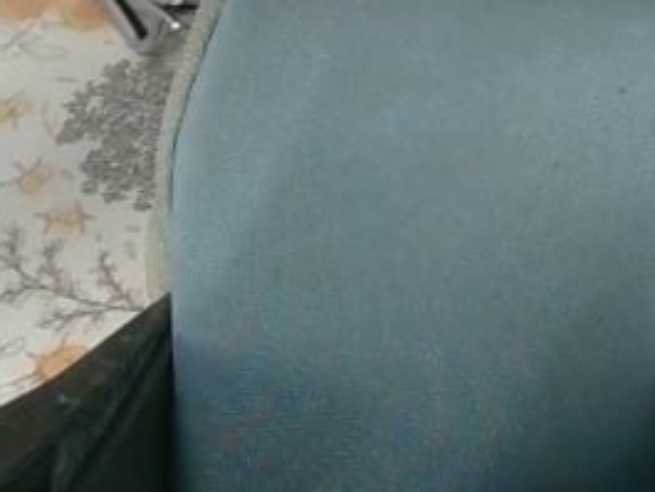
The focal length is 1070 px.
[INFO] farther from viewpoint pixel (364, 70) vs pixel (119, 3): pixel (119, 3)
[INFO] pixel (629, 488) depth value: 11.1 cm
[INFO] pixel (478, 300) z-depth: 10.6 cm
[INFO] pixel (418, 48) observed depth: 10.2 cm
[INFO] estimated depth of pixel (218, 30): 10.8 cm
